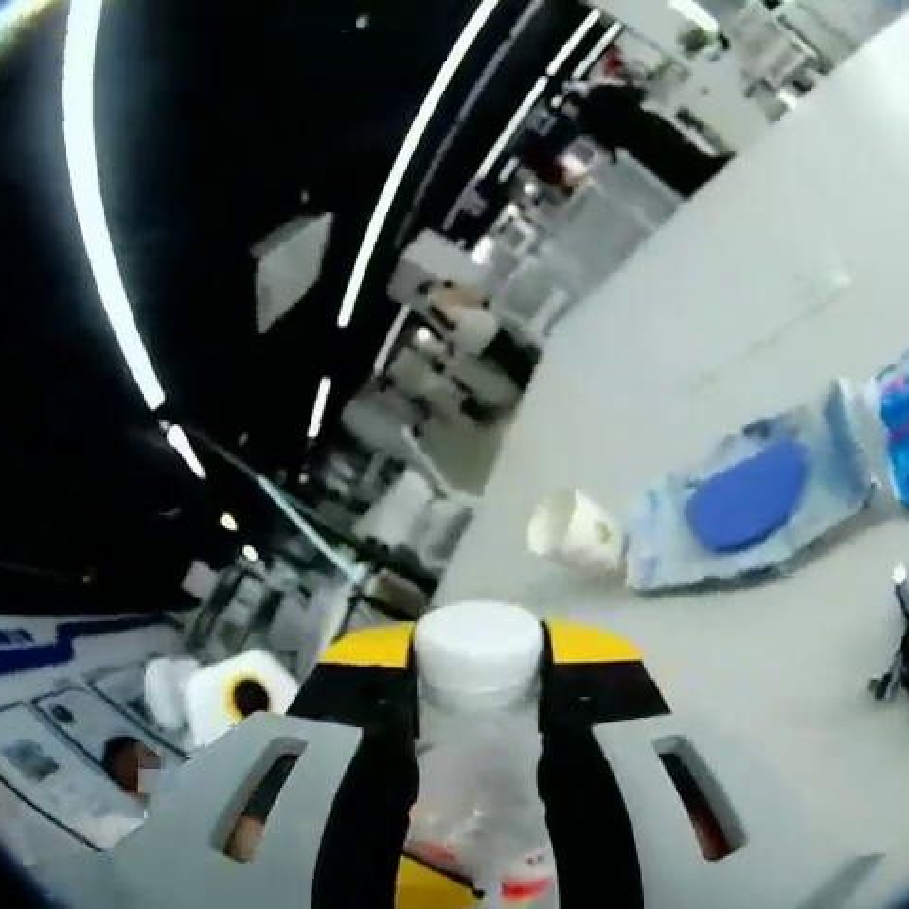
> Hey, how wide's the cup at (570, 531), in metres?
Somewhere near 0.060 m.
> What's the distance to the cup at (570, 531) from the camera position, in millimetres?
Around 305 mm.
